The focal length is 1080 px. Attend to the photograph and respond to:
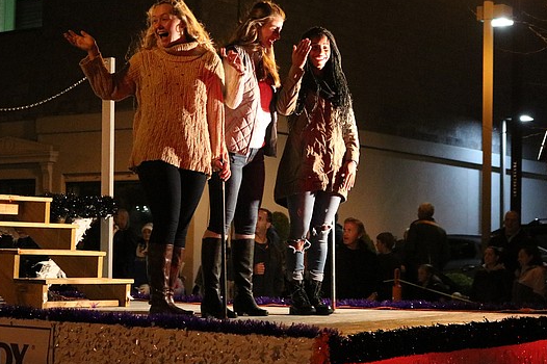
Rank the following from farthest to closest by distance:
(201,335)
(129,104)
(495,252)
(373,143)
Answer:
(373,143), (129,104), (495,252), (201,335)

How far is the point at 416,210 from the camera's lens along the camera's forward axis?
72.5 feet

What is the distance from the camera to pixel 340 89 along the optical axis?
22.0ft

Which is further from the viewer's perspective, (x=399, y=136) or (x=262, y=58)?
(x=399, y=136)

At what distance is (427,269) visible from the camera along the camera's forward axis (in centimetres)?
1107

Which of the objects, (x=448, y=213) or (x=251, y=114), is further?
(x=448, y=213)

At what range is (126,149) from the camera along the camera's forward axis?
17574 millimetres

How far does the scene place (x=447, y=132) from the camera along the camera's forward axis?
77.4ft

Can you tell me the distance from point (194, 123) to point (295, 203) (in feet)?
3.32

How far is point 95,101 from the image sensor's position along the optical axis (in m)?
18.5

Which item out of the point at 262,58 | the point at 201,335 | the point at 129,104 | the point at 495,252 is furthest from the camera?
the point at 129,104

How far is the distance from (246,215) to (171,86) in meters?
0.94

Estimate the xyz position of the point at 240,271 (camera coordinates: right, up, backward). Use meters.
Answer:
(-0.20, -0.54, -6.48)

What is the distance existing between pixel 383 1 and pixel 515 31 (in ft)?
19.4

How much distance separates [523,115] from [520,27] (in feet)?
39.4

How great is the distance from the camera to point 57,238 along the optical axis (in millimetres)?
8135

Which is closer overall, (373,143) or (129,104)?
(129,104)

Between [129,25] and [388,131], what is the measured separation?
238 inches

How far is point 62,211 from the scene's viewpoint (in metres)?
8.66

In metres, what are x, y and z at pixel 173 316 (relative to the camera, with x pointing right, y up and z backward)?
(-0.51, -0.68, -5.52)

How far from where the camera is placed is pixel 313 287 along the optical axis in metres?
6.80

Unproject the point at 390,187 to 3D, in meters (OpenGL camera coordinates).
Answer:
(2.31, -0.11, -21.37)

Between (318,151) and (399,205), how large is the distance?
1524 cm
